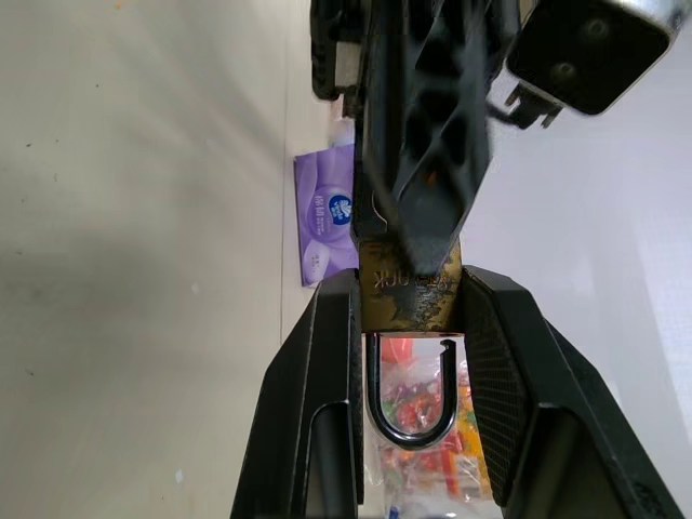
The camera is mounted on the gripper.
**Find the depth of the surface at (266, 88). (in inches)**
Maybe 13.9 in.

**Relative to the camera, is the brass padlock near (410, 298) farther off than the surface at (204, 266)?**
Nope.

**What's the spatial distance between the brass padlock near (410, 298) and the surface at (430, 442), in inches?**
Around 1.3 in.

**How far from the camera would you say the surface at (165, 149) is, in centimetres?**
It's roughly 22.0 cm from the lens.

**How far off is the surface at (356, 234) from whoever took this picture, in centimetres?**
Maybe 10.2 cm.

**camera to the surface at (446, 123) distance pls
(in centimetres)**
I'd say 8.5 cm.

